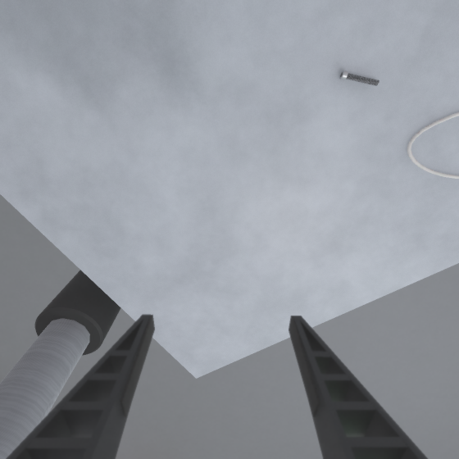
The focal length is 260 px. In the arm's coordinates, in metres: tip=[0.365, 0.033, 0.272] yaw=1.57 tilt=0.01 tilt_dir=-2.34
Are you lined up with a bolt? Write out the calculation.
Bolt: pixel (357, 78)
Spot straight below the gripper: (225, 195)
Error right in the image ≈ 0.120 m
Error up in the image ≈ 0.116 m
Image right, in the arm's axes = (cos(yaw), sin(yaw)) = (cos(1.57), sin(1.57)) = (0.001, 1.000)
Image up, in the arm's axes = (-sin(yaw), cos(yaw)) = (-1.000, 0.001)
Move = error right * image right + error up * image up = 0.120 * (0.001, 1.000) + 0.116 * (-1.000, 0.001) = (-0.116, 0.120) m
Goal = tip + move = (0.365, 0.033) + (-0.116, 0.120) = (0.249, 0.153) m
Length of the move = sqrt((-0.116)^2 + 0.120^2) = 0.167 m
Lined up (within 0.02 m)? 0.167 >= 0.02, so no
